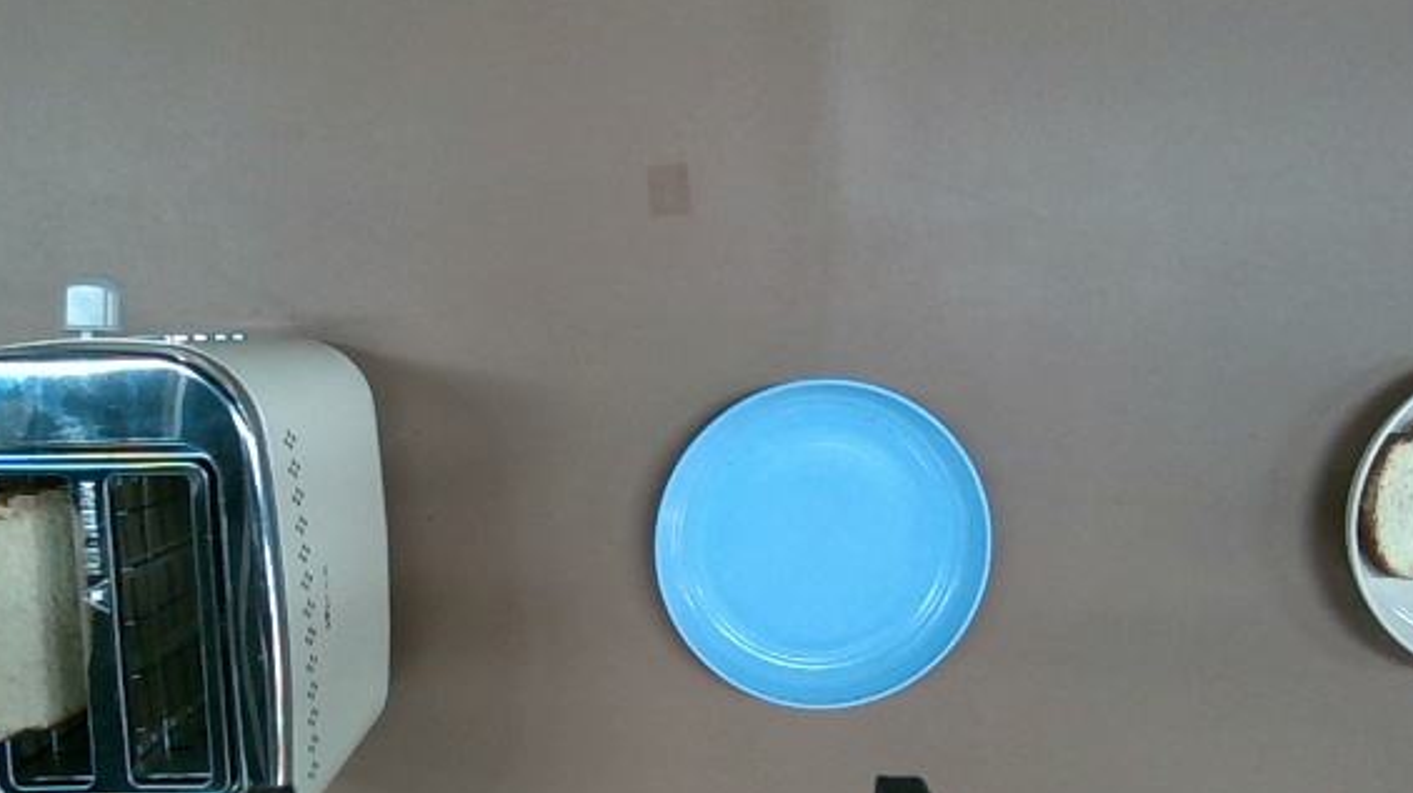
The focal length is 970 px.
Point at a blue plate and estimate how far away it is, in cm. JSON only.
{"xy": [824, 539], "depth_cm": 58.5}
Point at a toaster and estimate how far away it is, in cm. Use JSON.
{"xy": [216, 456], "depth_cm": 40.3}
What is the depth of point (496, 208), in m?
0.568
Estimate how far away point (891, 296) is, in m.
0.574
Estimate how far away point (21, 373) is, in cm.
40.1
